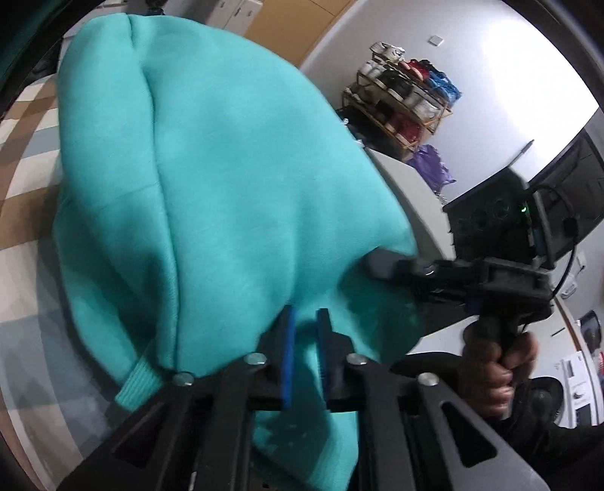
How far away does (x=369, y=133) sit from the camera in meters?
1.288

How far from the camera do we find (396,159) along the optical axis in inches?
49.06

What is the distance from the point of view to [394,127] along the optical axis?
45.06 inches

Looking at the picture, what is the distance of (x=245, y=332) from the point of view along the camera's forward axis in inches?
3.82

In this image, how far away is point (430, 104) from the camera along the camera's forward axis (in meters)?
0.933

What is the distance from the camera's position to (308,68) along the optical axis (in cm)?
160.0

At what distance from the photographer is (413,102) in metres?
0.999

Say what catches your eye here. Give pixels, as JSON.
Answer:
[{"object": "rug", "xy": [26, 159]}, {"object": "large teal sweatshirt", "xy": [227, 170]}]

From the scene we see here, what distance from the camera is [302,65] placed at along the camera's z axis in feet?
5.362
